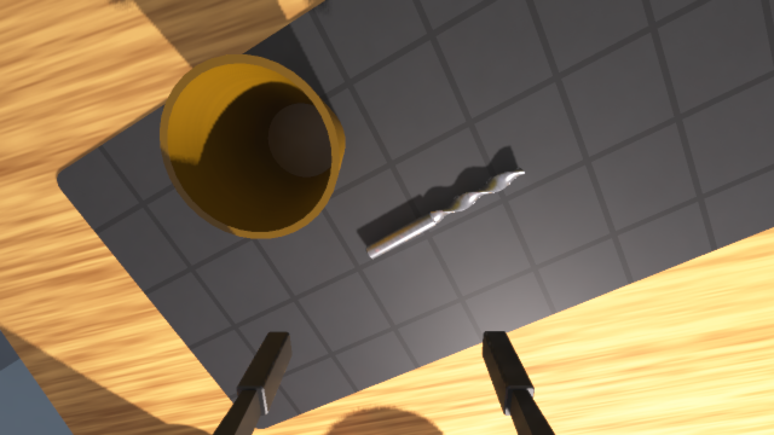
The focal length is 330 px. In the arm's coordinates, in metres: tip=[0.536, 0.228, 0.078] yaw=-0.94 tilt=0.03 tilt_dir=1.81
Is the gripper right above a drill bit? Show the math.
Drill bit: at (438, 215)
Spot straight below the gripper: (392, 253)
Gap right in the image ≈ 0.030 m
Gap up in the image ≈ 0.029 m
Image right, in the arm's axes = (cos(yaw), sin(yaw)) = (cos(-0.94), sin(-0.94)) = (0.590, -0.808)
Image up, in the arm's axes = (-sin(yaw), cos(yaw)) = (0.808, 0.590)
Move = gap right * image right + gap up * image up = 0.030 * (0.590, -0.808) + 0.029 * (0.808, 0.590) = (0.041, -0.007) m
New position = tip + move = (0.536, 0.228) + (0.041, -0.007) = (0.577, 0.221) m
Distance to move = sqrt(0.041^2 + (-0.007)^2) = 0.042 m
Lined up (within 0.02 m)? 0.042 >= 0.02, so no
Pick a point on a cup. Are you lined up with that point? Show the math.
Cup: at (250, 146)
Spot straight below the gripper: (392, 253)
Gap right in the image ≈ -0.075 m
Gap up in the image ≈ 0.073 m
Image right, in the arm's axes = (cos(yaw), sin(yaw)) = (cos(-0.94), sin(-0.94)) = (0.590, -0.808)
Image up, in the arm's axes = (-sin(yaw), cos(yaw)) = (0.808, 0.590)
Move = gap right * image right + gap up * image up = -0.075 * (0.590, -0.808) + 0.073 * (0.808, 0.590) = (0.015, 0.104) m
New position = tip + move = (0.536, 0.228) + (0.015, 0.104) = (0.551, 0.332) m
Distance to move = sqrt(0.015^2 + 0.104^2) = 0.105 m
Lined up (within 0.02 m)? 0.105 >= 0.02, so no
